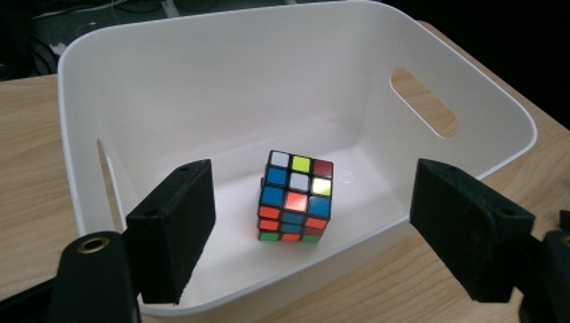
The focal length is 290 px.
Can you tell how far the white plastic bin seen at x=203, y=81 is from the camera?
~9.4 inches
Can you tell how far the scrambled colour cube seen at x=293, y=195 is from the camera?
~9.0 inches
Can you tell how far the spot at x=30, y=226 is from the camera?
~9.7 inches
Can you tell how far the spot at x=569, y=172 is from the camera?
~15.0 inches
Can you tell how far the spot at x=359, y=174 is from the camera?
~12.7 inches
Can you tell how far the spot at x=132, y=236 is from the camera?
~2.6 inches
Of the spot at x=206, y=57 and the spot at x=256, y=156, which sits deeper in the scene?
The spot at x=256, y=156
